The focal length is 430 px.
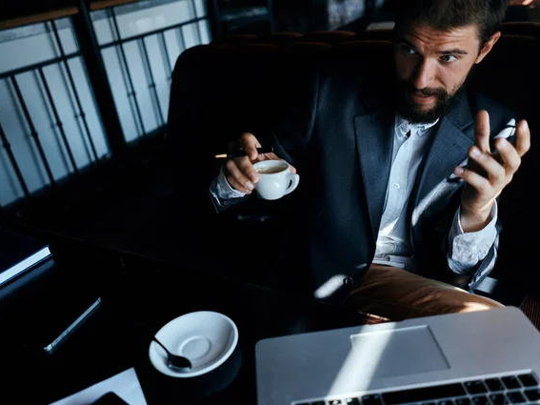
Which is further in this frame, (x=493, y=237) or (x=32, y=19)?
(x=32, y=19)

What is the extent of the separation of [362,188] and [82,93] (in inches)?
104

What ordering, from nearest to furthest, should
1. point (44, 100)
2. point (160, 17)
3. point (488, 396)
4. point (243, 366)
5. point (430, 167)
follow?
point (488, 396) → point (243, 366) → point (430, 167) → point (44, 100) → point (160, 17)

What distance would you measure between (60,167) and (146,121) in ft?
2.96

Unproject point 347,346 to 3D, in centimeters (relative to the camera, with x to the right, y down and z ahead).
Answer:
(14, 25, 75)

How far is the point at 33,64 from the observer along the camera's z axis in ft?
9.27

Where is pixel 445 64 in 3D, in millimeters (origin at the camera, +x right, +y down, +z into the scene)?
(468, -369, 1134)

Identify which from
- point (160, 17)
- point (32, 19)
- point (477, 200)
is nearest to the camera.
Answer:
point (477, 200)

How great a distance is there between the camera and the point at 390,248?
1399 mm

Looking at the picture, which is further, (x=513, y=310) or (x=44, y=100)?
(x=44, y=100)

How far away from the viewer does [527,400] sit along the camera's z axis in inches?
25.0

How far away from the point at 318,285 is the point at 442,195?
461 millimetres

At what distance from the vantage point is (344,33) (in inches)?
74.0

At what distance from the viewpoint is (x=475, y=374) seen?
0.68 m

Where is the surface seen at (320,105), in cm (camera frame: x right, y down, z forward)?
(15, -29, 128)

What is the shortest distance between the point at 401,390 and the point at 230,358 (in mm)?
303

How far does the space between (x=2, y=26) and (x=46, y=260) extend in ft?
6.25

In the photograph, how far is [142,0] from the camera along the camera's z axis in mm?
3268

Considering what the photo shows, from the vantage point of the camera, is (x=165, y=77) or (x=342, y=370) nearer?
(x=342, y=370)

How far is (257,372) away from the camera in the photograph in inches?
28.6

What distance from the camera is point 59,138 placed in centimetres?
309

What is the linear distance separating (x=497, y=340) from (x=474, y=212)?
1.41 ft

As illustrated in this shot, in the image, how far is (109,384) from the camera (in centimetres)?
73
